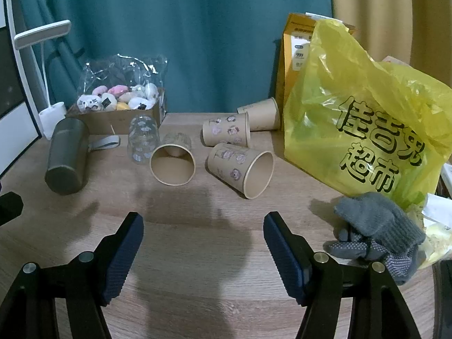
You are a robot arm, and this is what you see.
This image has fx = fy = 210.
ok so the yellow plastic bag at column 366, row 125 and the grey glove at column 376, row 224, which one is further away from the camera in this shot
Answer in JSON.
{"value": "yellow plastic bag"}
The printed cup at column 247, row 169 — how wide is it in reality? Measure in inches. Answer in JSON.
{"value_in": 2.4}
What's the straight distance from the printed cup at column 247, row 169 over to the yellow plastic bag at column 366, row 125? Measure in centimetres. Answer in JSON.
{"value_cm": 21.0}
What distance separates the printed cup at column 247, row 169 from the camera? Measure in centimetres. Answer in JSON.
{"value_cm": 27.4}
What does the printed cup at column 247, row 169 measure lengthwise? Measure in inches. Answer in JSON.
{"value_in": 4.1}
